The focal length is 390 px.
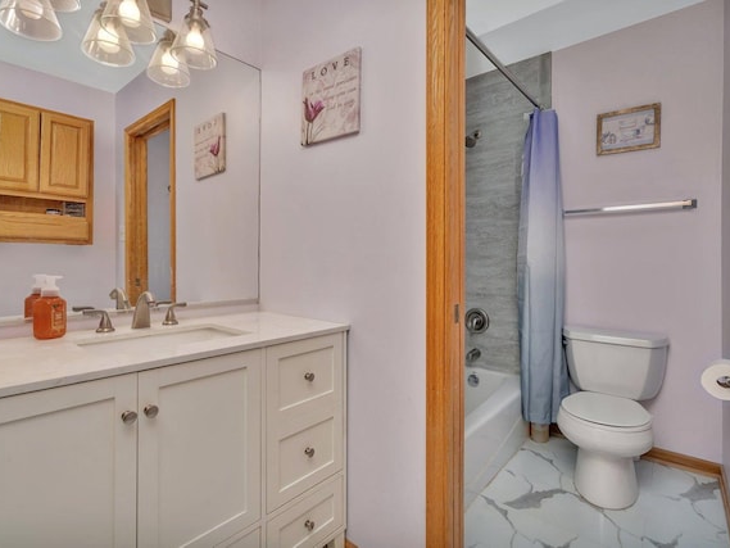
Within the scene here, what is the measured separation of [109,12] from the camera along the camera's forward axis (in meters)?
1.18

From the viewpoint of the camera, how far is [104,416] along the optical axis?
85cm

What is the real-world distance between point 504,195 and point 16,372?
2.35m

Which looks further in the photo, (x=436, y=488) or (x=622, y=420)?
(x=622, y=420)

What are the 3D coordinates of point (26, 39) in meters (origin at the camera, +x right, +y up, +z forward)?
(-1.01, 0.70, 1.13)

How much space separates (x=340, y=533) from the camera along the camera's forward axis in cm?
138

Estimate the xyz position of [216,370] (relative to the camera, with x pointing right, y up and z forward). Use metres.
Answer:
(-0.40, -0.26, 1.03)

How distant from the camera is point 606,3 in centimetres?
212

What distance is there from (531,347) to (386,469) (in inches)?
49.3

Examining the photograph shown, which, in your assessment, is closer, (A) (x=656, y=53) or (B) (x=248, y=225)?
(B) (x=248, y=225)

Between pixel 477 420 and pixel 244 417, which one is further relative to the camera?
pixel 477 420

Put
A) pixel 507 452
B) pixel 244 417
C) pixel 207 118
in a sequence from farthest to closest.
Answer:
pixel 507 452 > pixel 207 118 > pixel 244 417

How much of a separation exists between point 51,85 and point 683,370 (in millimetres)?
2909

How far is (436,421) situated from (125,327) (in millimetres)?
1095

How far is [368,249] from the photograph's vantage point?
52.4 inches

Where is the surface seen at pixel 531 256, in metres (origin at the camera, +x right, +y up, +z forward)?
(0.93, 0.10, 2.20)

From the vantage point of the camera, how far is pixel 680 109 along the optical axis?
1979 mm

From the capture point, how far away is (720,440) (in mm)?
1930

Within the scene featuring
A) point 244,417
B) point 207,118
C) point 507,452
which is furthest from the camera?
point 507,452

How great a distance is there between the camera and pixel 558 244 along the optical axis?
222 centimetres

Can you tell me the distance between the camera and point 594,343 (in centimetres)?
205

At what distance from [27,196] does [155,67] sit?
2.09ft

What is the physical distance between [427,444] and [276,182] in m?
1.18
